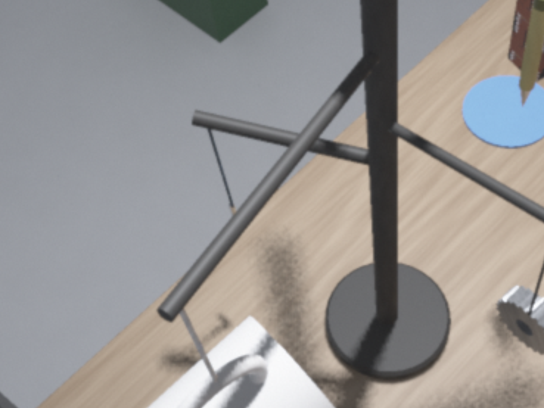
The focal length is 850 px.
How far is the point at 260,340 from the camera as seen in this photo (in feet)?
1.529

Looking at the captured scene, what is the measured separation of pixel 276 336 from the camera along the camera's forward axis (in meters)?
0.734

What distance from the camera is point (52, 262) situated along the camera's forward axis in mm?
1875

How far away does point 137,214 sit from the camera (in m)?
1.916

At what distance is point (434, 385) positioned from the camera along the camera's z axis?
69.5cm

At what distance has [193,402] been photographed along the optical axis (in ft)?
1.372

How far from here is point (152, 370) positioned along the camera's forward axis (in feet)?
2.400
